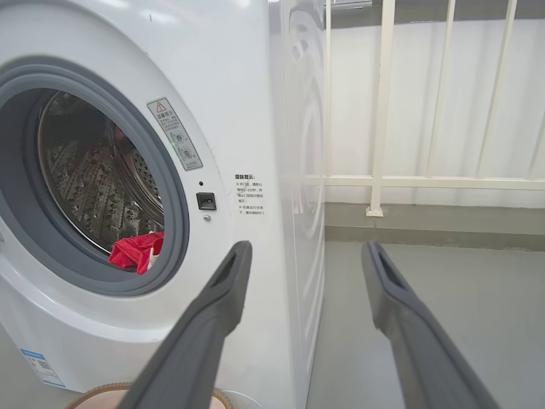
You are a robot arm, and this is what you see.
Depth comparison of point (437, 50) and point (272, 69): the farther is point (437, 50).
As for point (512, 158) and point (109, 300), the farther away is point (512, 158).
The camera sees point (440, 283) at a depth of 80.6 centimetres.
